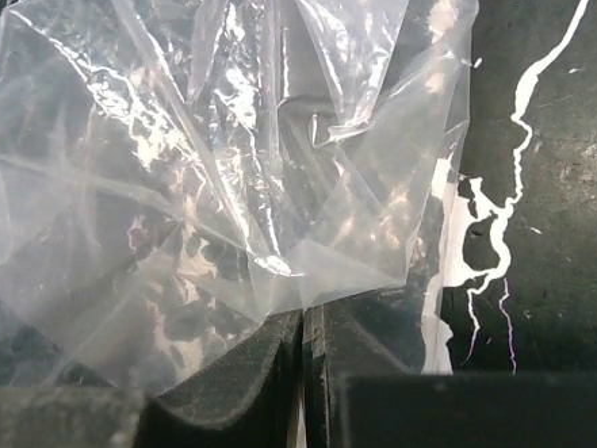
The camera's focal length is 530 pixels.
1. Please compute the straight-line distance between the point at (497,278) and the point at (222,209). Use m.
0.098 m
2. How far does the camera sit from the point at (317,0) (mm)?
173 mm
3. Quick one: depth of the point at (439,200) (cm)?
14.5 cm
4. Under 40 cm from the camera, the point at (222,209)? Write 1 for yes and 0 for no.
1
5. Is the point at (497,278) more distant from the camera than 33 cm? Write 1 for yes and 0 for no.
0
